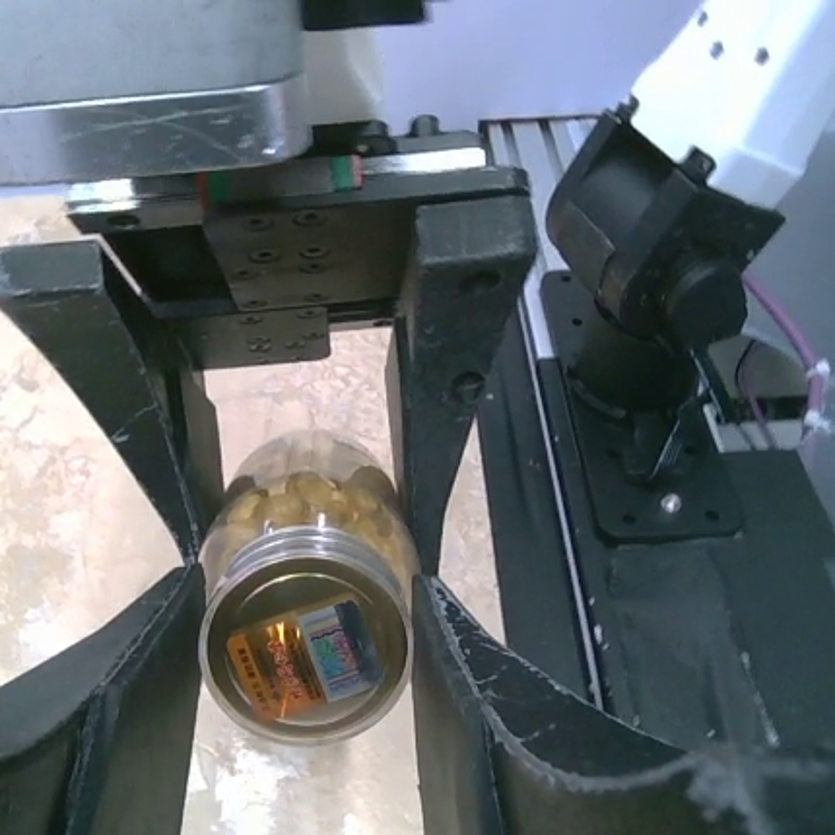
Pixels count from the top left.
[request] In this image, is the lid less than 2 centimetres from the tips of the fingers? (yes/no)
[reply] yes
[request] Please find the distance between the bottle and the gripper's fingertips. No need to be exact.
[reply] about 1 centimetre
